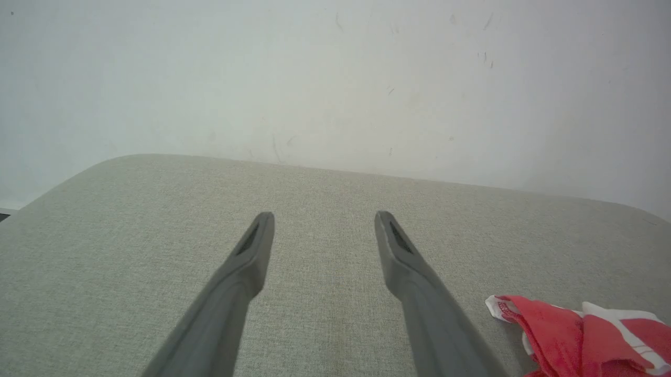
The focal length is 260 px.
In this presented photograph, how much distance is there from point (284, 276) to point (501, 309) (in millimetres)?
190

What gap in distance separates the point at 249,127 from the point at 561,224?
0.59 meters

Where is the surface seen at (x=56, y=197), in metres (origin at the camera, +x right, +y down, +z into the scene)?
(-0.363, 0.022, 0.323)

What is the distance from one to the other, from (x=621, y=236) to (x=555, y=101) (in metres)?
0.30

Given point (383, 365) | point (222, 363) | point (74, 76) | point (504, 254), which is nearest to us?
point (222, 363)

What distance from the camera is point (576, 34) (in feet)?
1.47

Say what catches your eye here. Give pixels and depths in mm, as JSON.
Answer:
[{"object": "garment", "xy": [561, 330], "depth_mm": 175}]

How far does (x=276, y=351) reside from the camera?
0.19 metres

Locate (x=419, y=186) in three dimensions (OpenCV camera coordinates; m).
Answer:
(0.140, 0.009, 0.424)

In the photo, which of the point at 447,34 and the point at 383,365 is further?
the point at 447,34

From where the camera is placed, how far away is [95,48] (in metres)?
0.50

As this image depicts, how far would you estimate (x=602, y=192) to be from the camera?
62.3 centimetres

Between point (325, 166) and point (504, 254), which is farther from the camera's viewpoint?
point (325, 166)

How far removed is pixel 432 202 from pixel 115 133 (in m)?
0.72

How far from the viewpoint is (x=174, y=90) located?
543 millimetres

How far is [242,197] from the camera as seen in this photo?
1.131 ft

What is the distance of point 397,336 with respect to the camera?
0.20 meters

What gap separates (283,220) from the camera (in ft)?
1.01
